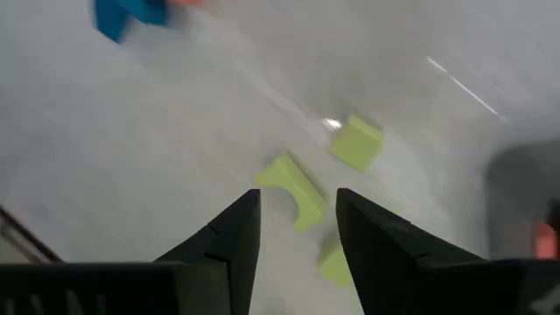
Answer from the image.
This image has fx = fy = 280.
Which object lies further away from the lens, the spot at x=206, y=231 or the spot at x=359, y=140? -> the spot at x=359, y=140
How far back from the spot at x=437, y=258 is the spot at x=431, y=94 along the optical axis (centimetres)? -> 15.3 centimeters
Distance of the spot at x=48, y=130 from the lens (centimetres)? -> 33.6 centimeters
Guess how far the spot at x=508, y=242 is from the lens. [centimetres] -> 22.6 centimeters
